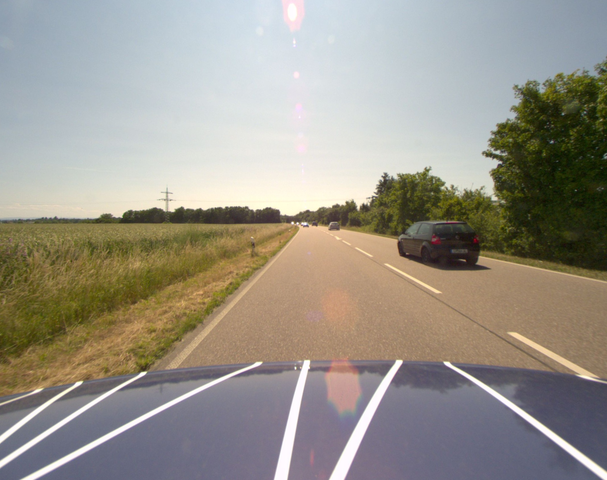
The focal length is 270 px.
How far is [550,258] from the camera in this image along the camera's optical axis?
9.77 metres

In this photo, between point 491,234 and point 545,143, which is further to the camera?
point 545,143

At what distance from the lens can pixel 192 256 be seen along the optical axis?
9.57 metres

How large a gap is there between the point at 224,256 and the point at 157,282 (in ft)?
20.4

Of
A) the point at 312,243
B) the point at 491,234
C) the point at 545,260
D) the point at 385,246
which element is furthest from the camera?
the point at 312,243

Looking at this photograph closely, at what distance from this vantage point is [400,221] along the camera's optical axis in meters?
27.1

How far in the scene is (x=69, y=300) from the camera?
15.5 feet

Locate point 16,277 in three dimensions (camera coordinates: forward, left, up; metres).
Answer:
(5.39, 5.52, -0.70)

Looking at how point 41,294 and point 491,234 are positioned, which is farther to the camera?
point 491,234

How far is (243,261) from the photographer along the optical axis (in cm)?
1213

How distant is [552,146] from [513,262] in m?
6.90

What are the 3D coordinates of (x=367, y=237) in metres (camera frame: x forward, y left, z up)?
(24.48, -5.76, 0.23)

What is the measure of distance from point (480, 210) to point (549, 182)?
770 cm

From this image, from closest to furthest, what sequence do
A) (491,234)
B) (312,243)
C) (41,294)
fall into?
(41,294) < (491,234) < (312,243)

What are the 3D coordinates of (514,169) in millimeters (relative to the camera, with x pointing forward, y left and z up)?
(11280, -8951, 3013)

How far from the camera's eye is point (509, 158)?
999cm

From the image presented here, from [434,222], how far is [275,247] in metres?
11.4

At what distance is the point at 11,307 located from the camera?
4.84m

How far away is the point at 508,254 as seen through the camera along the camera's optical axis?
614 centimetres

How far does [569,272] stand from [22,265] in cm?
1351

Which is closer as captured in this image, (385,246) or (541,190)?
(541,190)

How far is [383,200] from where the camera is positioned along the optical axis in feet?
114

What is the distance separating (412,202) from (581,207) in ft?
46.8
